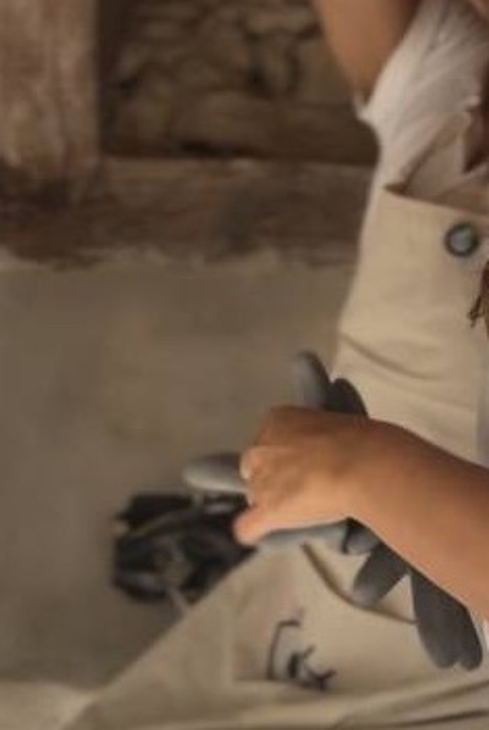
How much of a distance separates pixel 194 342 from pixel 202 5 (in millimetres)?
364

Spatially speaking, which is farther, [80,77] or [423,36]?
[80,77]

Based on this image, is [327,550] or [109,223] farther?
[109,223]

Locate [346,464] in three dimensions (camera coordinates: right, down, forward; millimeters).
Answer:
(57, 56, 1079)

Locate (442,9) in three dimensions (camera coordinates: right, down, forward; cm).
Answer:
(16, -29, 156)

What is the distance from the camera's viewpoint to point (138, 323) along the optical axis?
81.6 inches

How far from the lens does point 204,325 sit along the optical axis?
2083 mm

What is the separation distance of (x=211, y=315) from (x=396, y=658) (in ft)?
2.06

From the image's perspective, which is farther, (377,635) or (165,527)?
(165,527)

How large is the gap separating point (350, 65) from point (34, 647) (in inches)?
28.5

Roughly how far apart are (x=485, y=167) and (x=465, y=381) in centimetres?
17

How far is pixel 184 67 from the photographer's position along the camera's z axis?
2.03 metres

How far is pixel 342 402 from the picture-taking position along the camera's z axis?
128 centimetres

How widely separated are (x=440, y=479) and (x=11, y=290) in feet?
3.63

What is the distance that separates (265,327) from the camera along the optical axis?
2091 millimetres

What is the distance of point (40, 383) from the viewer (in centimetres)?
205

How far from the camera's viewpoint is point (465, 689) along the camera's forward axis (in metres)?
1.53

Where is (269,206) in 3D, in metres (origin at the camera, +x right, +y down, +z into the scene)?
(0.03, -0.17, 2.02)

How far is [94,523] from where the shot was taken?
79.5 inches

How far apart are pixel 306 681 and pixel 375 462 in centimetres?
55

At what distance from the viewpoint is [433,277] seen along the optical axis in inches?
58.1
